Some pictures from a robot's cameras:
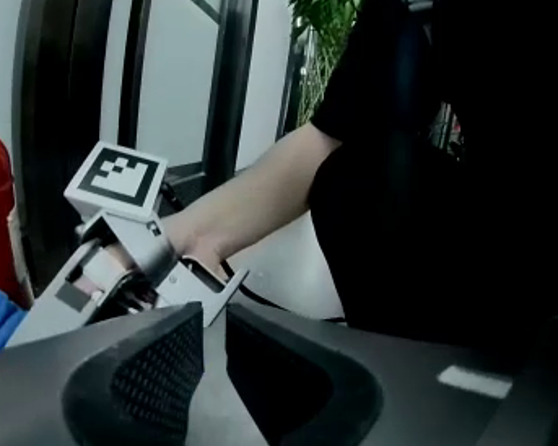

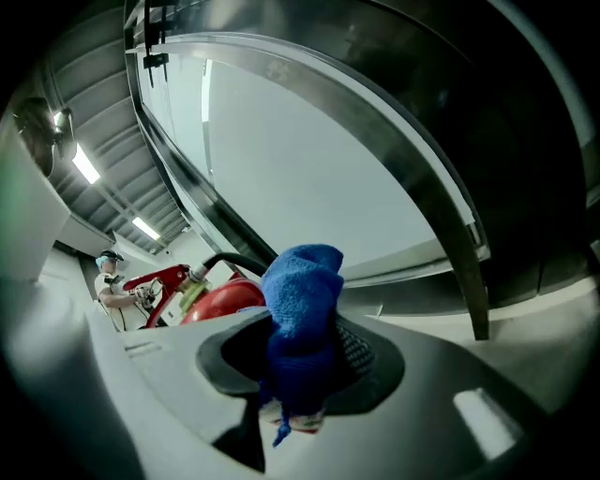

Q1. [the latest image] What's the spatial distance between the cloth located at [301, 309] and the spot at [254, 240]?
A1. About 0.616 m, straight-line.

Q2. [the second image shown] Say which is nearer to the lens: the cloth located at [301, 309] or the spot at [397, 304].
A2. It's the cloth located at [301, 309].

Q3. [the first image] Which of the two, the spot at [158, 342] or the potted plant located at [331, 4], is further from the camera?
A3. Farther: the potted plant located at [331, 4]

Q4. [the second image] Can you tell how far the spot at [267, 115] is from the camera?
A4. That's 0.208 m.

